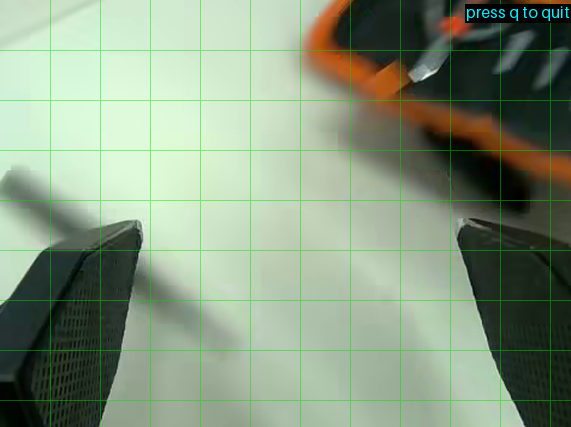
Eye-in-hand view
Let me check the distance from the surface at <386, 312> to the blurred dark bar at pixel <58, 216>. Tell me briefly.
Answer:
About 10.8 centimeters, straight-line.
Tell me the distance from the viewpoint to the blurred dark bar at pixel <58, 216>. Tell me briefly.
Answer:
Looks like 15.2 centimeters.
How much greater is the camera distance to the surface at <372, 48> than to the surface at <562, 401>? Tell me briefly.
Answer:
Roughly 11.4 centimeters.
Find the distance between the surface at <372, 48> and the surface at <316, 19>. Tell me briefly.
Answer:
The distance is about 3.4 centimeters.
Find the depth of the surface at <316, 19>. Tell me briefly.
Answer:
Looks like 20.4 centimeters.
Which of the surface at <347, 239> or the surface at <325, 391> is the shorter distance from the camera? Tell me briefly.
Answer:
The surface at <325, 391> is the nearer one.
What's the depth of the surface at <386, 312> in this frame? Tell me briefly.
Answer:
13.4 centimeters, roughly.
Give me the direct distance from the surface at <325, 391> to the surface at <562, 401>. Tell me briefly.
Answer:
About 6.3 centimeters, straight-line.
